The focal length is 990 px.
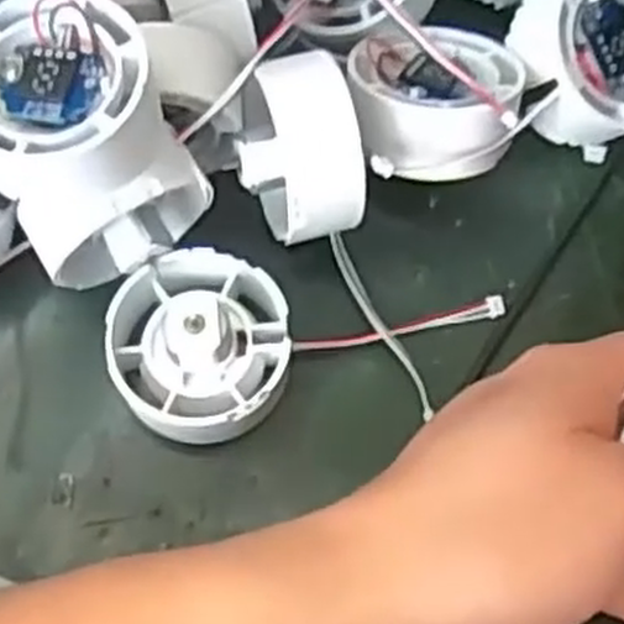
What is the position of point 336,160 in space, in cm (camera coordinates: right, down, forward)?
(0.6, -4.3, 29.0)

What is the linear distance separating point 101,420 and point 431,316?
109mm

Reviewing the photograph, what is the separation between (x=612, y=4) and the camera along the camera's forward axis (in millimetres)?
332

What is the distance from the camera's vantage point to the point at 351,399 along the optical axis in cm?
30.9

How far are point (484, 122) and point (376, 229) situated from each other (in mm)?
51

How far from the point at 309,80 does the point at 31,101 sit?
0.079 metres

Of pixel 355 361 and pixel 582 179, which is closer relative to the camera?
pixel 355 361

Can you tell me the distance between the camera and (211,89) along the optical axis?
11.60 inches

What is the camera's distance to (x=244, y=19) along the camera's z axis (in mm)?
306

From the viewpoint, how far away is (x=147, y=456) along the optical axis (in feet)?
0.981

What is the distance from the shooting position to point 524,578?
21.8cm

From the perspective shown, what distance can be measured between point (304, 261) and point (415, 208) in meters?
0.043

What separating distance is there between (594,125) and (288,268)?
0.347 ft

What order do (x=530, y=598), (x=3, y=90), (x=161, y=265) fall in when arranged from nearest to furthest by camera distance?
(x=530, y=598)
(x=3, y=90)
(x=161, y=265)

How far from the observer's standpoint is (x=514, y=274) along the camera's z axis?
33.0 cm

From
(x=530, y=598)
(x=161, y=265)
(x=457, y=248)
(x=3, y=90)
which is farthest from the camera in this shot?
(x=457, y=248)

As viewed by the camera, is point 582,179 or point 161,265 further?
point 582,179

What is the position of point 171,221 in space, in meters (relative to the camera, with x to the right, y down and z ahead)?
(-0.045, -0.028, 0.317)

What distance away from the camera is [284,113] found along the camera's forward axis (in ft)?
0.934

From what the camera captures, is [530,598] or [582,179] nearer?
[530,598]

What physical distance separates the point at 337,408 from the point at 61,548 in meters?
0.094

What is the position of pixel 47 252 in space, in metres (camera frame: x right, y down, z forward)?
(-0.077, -0.017, 0.283)

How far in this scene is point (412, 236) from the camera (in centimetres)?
33.3
